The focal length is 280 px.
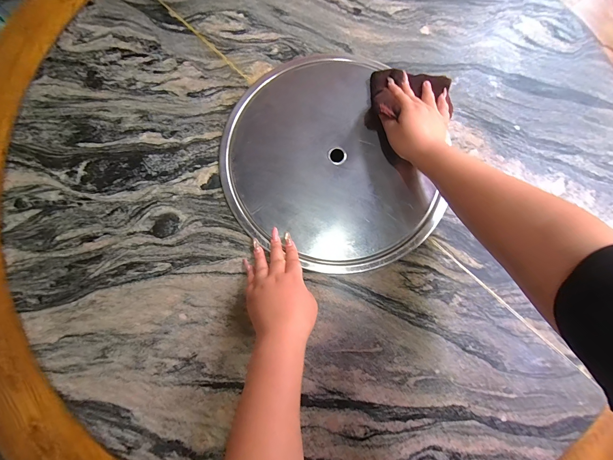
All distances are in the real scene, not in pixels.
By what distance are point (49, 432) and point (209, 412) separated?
0.730 ft

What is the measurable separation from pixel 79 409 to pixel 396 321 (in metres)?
0.48

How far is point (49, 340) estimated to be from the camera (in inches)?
16.28

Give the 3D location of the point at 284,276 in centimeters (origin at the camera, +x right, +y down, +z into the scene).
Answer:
(-3.0, 6.4, 38.0)

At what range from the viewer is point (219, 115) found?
1.585 feet

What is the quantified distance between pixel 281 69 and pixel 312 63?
0.190 ft

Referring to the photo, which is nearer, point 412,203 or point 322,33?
point 412,203

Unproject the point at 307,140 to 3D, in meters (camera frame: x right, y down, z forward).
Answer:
(0.002, -0.152, 0.476)

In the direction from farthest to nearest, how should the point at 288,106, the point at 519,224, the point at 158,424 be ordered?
the point at 288,106 → the point at 158,424 → the point at 519,224

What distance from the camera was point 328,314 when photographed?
0.43 metres

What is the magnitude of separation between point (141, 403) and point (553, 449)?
599mm

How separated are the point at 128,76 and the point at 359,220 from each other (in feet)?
1.57

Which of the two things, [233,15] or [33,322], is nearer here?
[33,322]

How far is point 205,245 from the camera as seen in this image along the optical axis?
0.44 m

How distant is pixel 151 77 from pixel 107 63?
0.09m

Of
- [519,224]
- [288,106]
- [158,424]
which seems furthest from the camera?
[288,106]

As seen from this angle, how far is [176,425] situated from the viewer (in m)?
0.39

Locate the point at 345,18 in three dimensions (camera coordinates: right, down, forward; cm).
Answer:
(7.4, -39.7, 52.3)

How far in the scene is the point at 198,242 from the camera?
1.454ft

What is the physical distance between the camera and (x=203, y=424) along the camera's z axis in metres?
0.40

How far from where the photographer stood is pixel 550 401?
416 mm

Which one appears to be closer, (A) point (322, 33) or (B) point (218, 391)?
(B) point (218, 391)

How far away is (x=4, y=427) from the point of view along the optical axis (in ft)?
1.27
